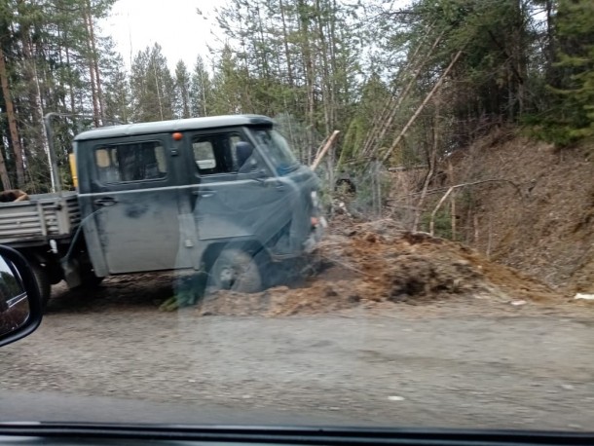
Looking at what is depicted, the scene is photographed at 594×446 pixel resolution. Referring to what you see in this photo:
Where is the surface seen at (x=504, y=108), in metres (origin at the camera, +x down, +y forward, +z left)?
(-3.68, 20.42, -6.68)

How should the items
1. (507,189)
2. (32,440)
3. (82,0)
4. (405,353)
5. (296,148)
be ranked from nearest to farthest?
(32,440) < (405,353) < (296,148) < (507,189) < (82,0)

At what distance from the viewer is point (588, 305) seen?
752cm

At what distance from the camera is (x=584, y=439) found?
2.28m

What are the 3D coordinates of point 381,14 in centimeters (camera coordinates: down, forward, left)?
(-558, 1697, -225)

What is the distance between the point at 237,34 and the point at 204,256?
364 inches

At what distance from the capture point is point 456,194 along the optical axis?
1658cm

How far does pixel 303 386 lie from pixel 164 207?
3.57 m

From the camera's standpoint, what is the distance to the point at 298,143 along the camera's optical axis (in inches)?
425

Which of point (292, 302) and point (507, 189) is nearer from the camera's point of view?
point (292, 302)

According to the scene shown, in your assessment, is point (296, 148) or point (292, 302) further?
point (296, 148)

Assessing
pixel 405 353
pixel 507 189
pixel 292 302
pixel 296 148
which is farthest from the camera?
pixel 507 189

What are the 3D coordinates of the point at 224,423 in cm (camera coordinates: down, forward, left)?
(100, 317, 36)

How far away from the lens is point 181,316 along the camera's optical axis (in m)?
7.74

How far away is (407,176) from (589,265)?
233 inches

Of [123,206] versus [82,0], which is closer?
[123,206]

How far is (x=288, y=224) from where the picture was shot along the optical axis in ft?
25.8

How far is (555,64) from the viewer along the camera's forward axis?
1332 cm

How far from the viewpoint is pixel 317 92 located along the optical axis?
1536 centimetres

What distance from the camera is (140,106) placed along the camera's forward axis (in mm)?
22625

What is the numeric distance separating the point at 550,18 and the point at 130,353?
49.9 feet

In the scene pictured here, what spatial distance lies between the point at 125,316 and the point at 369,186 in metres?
5.51

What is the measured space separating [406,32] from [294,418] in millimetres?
15154
